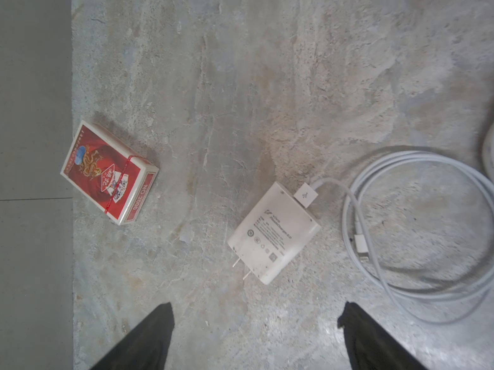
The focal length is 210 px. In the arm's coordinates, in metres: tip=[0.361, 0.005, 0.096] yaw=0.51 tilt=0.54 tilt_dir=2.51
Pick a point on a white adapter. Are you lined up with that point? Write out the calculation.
White adapter: pixel (275, 232)
Spot straight below the gripper: (279, 265)
Error right in the picture ~ -0.003 m
Error up in the picture ~ 0.021 m
Picture right, in the arm's axes = (cos(yaw), sin(yaw)) = (cos(0.51), sin(0.51)) = (0.873, 0.488)
Picture up, in the arm's axes = (-sin(yaw), cos(yaw)) = (-0.488, 0.873)
Move = error right * picture right + error up * picture up = -0.003 * (0.873, 0.488) + 0.021 * (-0.488, 0.873) = (-0.013, 0.017) m
Goal = tip + move = (0.361, 0.005) + (-0.013, 0.017) = (0.348, 0.022) m
Length of the move = sqrt((-0.013)**2 + 0.017**2) = 0.021 m
Lined up (within 0.02 m)? 0.021 >= 0.02, so no
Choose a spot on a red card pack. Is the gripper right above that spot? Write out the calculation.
Red card pack: pixel (109, 172)
Spot straight below the gripper: (279, 265)
Error right in the picture ~ -0.159 m
Error up in the picture ~ 0.066 m
Picture right, in the arm's axes = (cos(yaw), sin(yaw)) = (cos(0.51), sin(0.51)) = (0.873, 0.488)
Picture up, in the arm's axes = (-sin(yaw), cos(yaw)) = (-0.488, 0.873)
Move = error right * picture right + error up * picture up = -0.159 * (0.873, 0.488) + 0.066 * (-0.488, 0.873) = (-0.171, -0.020) m
Goal = tip + move = (0.361, 0.005) + (-0.171, -0.020) = (0.190, -0.015) m
Length of the move = sqrt((-0.171)**2 + (-0.020)**2) = 0.172 m
Lined up (within 0.02 m)? 0.172 >= 0.02, so no
